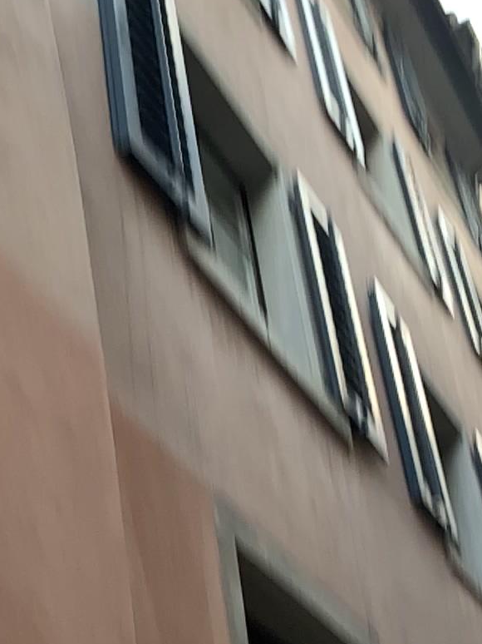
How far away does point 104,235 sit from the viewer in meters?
3.90

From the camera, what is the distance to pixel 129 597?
3009 mm

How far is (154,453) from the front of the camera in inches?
143

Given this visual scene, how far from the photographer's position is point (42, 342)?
3.09 meters

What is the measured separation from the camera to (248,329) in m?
4.91

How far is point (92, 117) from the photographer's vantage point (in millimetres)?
4171

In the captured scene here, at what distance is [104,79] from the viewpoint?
4453 mm
